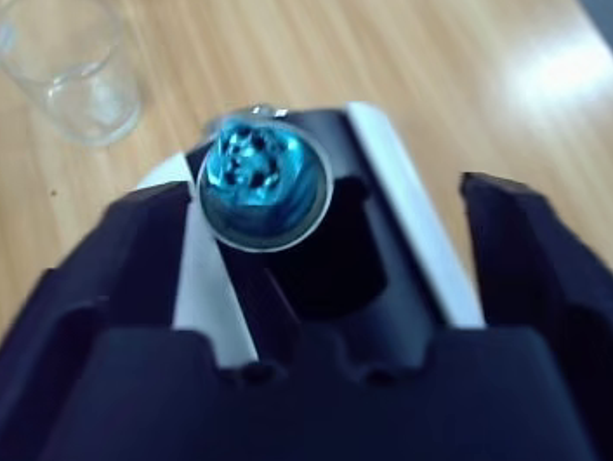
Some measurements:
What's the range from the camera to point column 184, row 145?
about 15.2 in

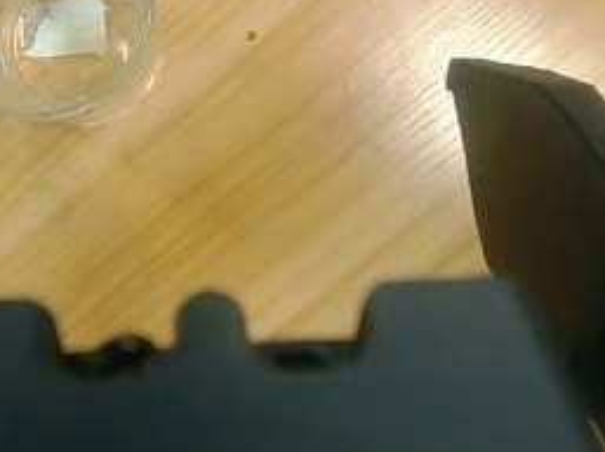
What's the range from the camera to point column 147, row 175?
about 10.7 in

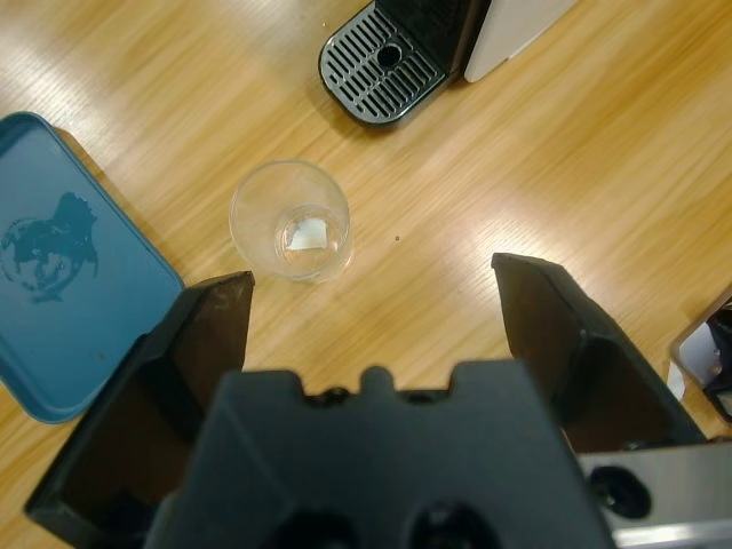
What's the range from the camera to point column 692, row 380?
about 10.7 in

